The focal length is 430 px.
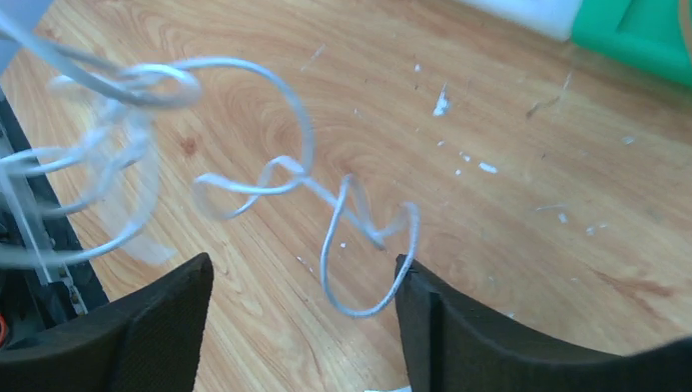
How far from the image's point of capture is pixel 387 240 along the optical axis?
210mm

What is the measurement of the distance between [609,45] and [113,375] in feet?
0.615

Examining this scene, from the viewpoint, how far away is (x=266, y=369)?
0.708 ft

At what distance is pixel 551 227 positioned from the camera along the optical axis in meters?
0.182

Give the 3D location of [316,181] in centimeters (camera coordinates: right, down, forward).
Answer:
(-1.7, -0.8, 24.0)

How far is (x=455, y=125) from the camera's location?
215 mm

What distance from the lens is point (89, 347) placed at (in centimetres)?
6.7

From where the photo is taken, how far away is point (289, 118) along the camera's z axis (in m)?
0.264

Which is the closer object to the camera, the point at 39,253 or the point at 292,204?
the point at 292,204

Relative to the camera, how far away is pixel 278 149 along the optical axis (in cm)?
25.9

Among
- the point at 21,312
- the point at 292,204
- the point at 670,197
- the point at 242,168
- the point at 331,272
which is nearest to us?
the point at 670,197

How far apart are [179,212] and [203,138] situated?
54mm

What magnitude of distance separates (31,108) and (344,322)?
41.2 centimetres

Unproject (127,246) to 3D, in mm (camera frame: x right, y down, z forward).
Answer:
(-153, 35, 290)

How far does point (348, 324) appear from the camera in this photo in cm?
20.5

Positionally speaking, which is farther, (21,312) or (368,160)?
(21,312)

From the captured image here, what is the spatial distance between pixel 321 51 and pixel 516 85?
0.393 feet

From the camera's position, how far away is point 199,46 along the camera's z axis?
1.068ft

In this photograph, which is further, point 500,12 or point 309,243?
point 309,243

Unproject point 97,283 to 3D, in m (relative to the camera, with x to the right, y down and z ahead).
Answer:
(-0.181, 0.063, 0.298)

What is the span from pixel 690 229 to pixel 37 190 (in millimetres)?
460

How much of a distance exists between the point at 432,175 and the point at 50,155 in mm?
344

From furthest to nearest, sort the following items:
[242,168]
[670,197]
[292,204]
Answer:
[242,168] > [292,204] > [670,197]
